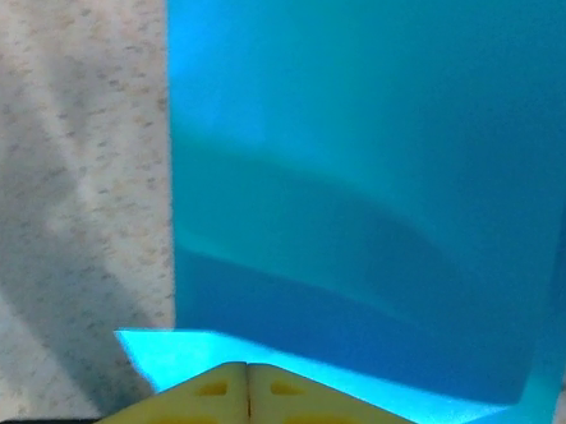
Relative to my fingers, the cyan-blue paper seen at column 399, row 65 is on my right.
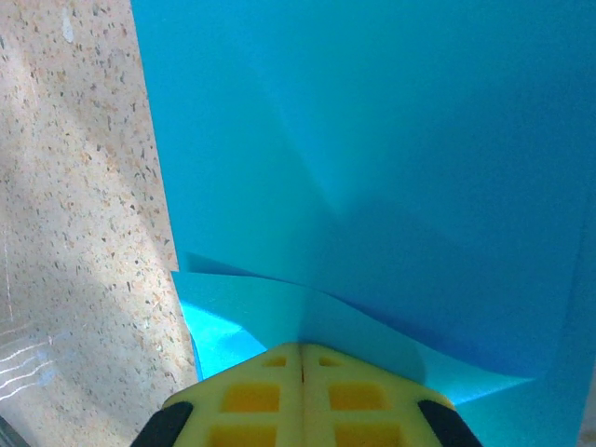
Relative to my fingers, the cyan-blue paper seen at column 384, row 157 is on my right.
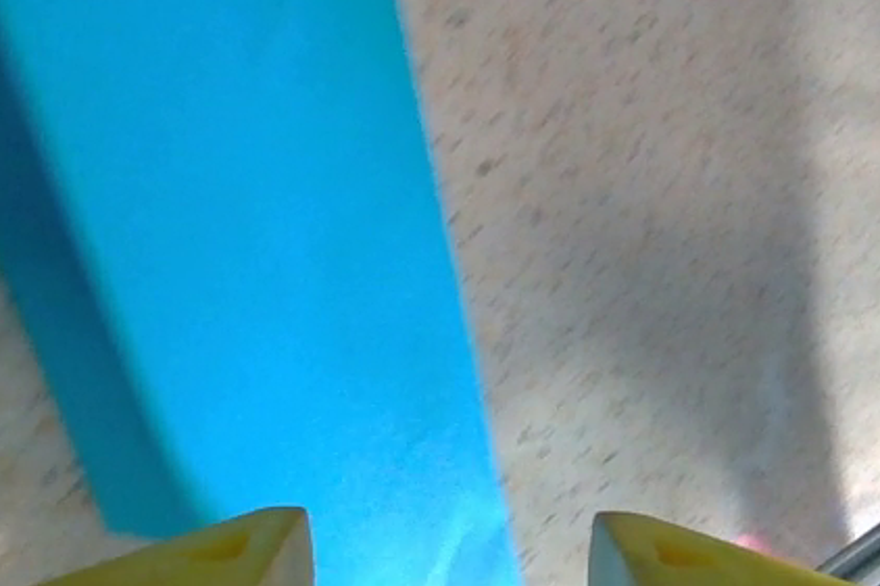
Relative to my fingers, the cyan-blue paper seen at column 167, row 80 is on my left.
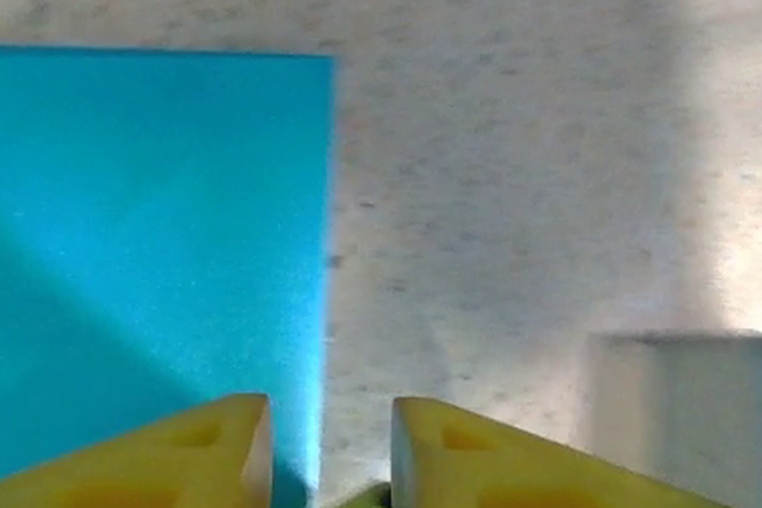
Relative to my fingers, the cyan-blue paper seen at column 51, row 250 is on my left.
